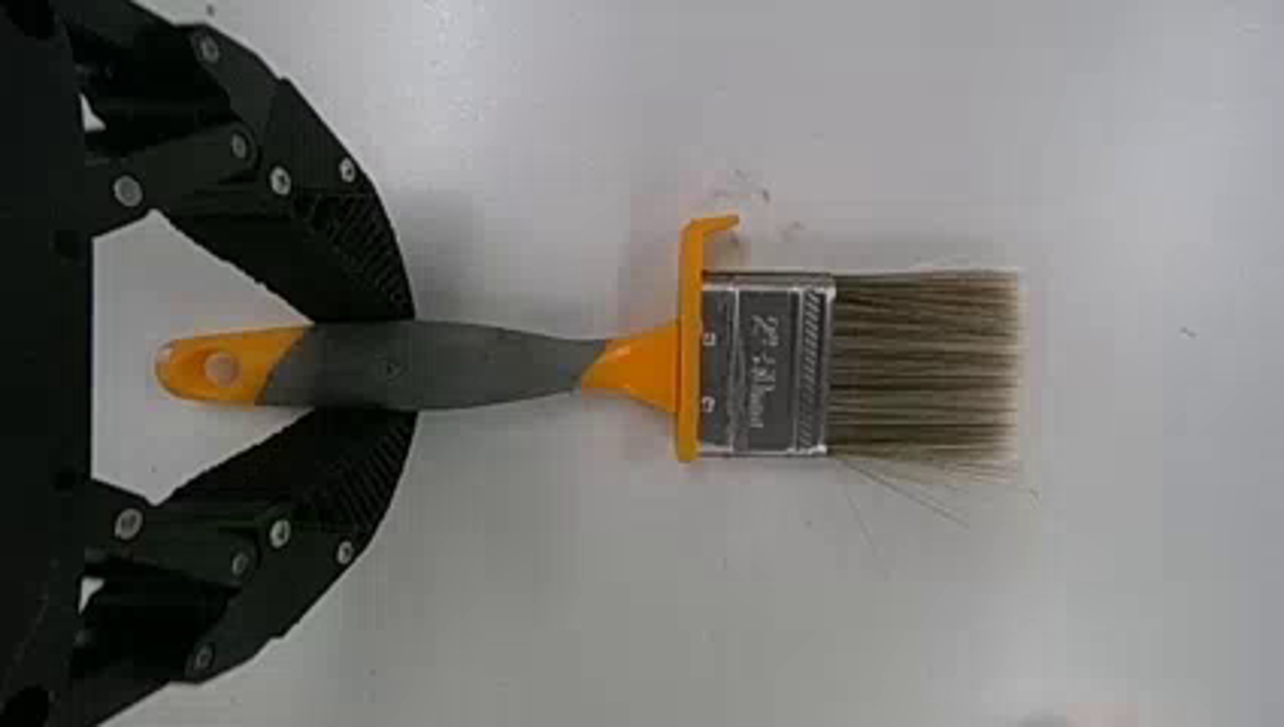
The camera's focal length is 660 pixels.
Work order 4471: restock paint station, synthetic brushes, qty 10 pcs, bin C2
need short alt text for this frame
Black gripper holding a paintbrush by its handle
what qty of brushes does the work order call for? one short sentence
The work order calls for 10 pcs.
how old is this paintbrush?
can't tell from the photo
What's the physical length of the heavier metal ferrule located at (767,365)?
4.7 centimetres or so.
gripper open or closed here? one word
closed
